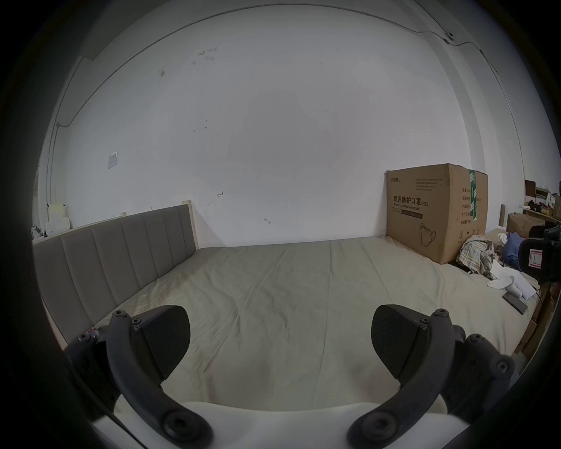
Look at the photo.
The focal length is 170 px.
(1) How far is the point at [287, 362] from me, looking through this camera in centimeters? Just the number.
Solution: 28.7
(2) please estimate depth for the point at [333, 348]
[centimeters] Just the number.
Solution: 30.7
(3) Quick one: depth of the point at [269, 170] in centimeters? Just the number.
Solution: 109.3
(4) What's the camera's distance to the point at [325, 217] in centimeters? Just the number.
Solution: 114.1
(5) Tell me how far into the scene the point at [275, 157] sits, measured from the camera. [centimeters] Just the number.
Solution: 107.2
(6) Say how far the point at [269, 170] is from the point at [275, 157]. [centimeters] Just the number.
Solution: 9.6
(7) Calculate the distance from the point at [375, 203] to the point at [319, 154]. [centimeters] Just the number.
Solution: 54.4
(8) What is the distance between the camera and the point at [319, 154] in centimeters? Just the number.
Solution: 105.0
